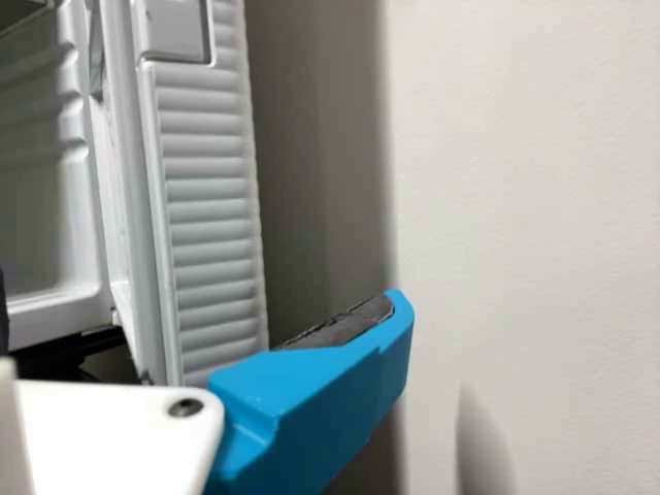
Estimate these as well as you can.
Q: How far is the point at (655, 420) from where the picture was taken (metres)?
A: About 0.113 m.
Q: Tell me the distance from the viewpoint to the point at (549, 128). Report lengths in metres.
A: About 0.125 m from the camera.
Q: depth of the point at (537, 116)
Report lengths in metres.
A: 0.127 m, roughly.
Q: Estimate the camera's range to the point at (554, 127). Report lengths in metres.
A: Depth: 0.124 m.
